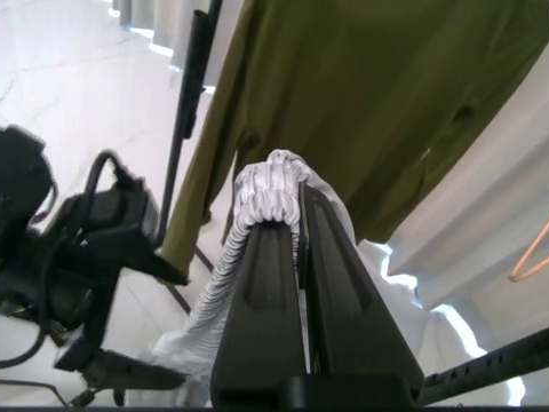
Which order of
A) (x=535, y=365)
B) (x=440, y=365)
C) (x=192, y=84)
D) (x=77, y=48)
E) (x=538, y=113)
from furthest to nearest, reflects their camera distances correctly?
1. (x=77, y=48)
2. (x=440, y=365)
3. (x=538, y=113)
4. (x=192, y=84)
5. (x=535, y=365)

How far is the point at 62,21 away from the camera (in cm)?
172.2

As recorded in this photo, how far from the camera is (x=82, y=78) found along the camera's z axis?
1508 millimetres

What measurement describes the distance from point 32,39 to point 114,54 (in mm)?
341

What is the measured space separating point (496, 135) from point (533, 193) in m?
0.18

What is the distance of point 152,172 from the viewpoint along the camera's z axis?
1.31 metres

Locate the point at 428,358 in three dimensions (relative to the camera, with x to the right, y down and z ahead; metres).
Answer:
(0.495, 0.493, 1.211)

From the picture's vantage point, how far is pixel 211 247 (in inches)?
47.36

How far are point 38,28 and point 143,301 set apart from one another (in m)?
1.43

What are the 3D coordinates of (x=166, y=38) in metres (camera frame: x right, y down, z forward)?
(-0.518, -0.801, 1.747)

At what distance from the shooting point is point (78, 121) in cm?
135.3

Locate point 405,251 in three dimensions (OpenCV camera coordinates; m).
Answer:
(0.465, 0.161, 1.343)

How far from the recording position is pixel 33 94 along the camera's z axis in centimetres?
137.2

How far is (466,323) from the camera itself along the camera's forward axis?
131.4 cm

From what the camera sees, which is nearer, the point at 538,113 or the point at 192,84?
the point at 192,84

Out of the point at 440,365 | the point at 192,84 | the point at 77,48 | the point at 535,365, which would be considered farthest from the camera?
the point at 77,48

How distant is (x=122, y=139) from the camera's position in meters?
1.37

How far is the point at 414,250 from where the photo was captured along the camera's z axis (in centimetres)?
128.8

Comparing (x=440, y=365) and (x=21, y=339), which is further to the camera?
(x=440, y=365)

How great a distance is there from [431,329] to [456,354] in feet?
0.35

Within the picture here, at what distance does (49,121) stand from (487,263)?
1547 mm

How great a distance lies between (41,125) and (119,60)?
21.60 inches
